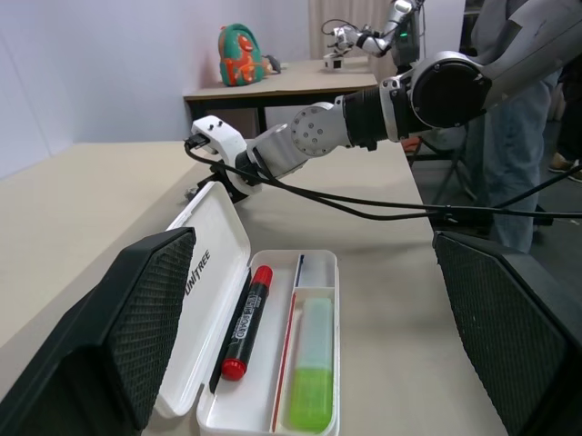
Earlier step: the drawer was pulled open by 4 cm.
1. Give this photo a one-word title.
Robotics
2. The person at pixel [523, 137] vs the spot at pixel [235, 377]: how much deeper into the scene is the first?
The person at pixel [523, 137] is farther from the camera than the spot at pixel [235, 377] by 31.2 in.
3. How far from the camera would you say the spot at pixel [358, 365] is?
Seen from the camera, the spot at pixel [358, 365] lies at a depth of 10.1 in.
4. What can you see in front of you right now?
An open white case holding a marker and other slim items sits on a table between your gripper's dark fingers, with another robot arm reaching in behind it and a second table further back.
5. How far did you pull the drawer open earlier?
The drawer was pulled open by 4 cm.
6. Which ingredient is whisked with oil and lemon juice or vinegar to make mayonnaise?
Egg yolk
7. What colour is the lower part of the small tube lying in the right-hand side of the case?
Bright green
